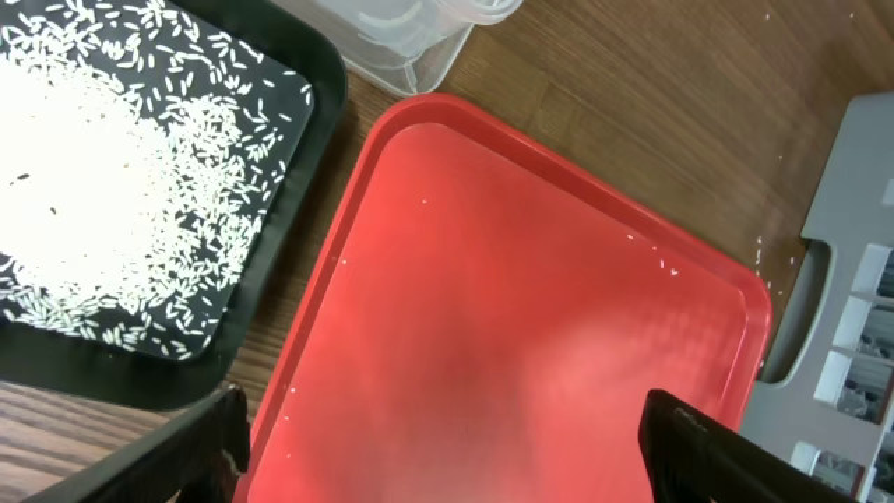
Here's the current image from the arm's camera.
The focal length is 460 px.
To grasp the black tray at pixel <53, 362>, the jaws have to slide left.
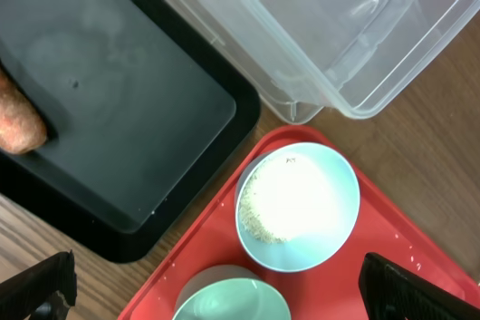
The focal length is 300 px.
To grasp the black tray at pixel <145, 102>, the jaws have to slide left.
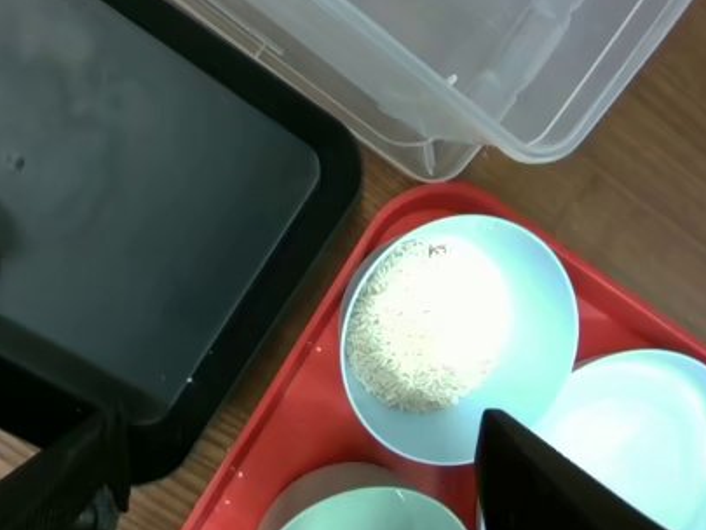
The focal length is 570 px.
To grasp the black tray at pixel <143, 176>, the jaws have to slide left.
